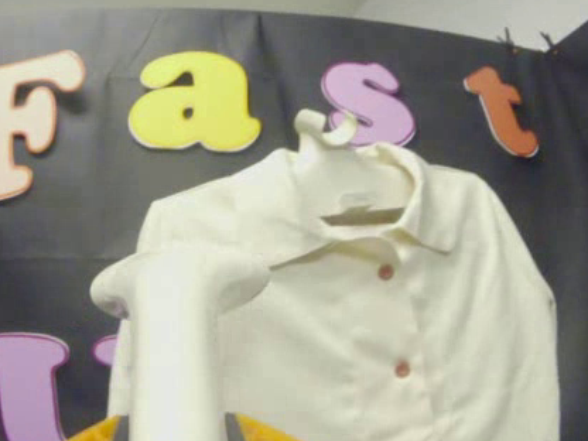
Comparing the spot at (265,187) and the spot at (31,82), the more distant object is the spot at (31,82).
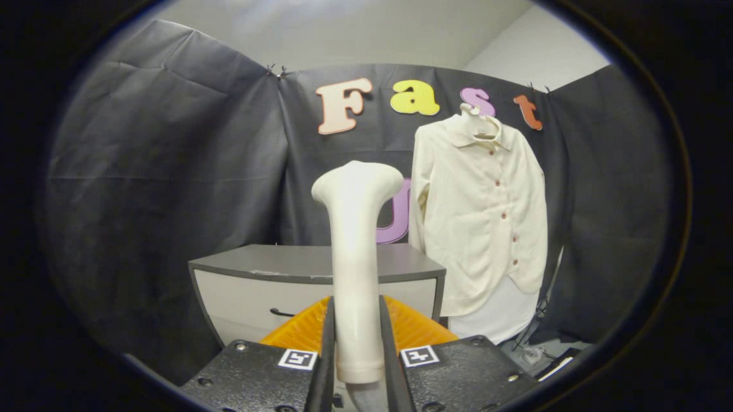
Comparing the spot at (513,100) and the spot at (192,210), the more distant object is the spot at (513,100).
